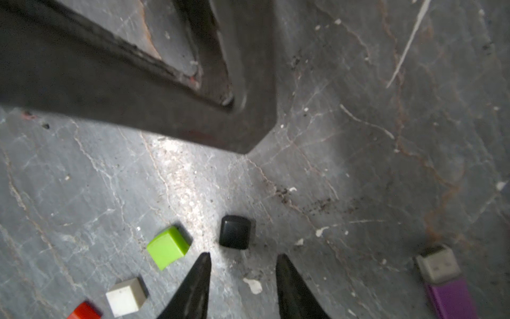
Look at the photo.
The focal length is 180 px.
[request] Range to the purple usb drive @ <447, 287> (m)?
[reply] Approximately 0.094 metres
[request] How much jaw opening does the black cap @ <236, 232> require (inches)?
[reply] Approximately 0.7 inches
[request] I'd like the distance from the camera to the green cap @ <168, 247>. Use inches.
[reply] Approximately 4.0 inches
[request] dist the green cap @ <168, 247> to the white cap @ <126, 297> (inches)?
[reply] Approximately 1.7 inches
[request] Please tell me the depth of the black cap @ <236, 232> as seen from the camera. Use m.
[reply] Approximately 0.101 metres
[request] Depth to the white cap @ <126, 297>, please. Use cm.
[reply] Approximately 11.0 centimetres
